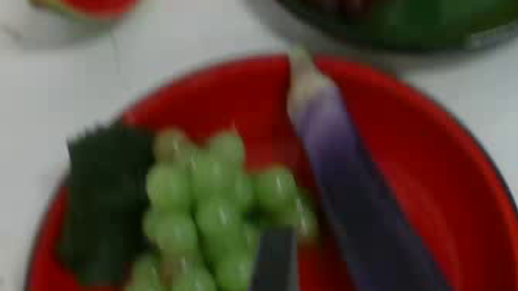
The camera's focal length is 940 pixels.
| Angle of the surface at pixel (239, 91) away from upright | 34 deg |
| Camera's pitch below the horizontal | 66 deg |
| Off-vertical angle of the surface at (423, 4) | 90 deg |
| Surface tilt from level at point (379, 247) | 12 deg |
